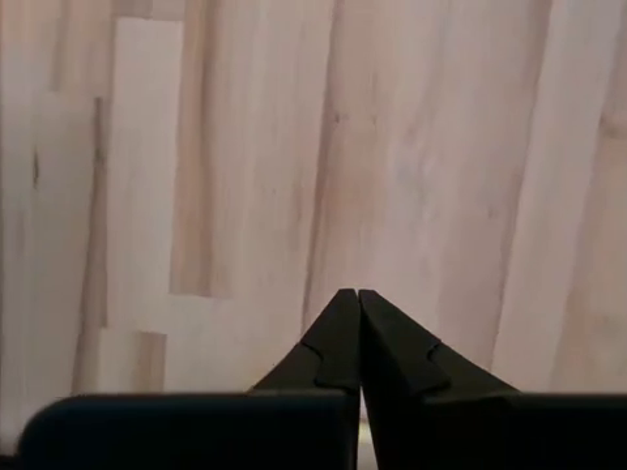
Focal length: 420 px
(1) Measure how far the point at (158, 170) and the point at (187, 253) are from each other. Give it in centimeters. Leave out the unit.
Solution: 5.8
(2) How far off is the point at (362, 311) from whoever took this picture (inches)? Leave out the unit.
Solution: 3.5
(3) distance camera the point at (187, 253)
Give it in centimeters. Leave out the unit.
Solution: 28.5
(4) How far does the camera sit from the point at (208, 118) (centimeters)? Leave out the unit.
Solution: 27.4
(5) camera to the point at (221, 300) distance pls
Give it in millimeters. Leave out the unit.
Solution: 289
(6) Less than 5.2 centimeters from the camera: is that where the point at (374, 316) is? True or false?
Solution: false
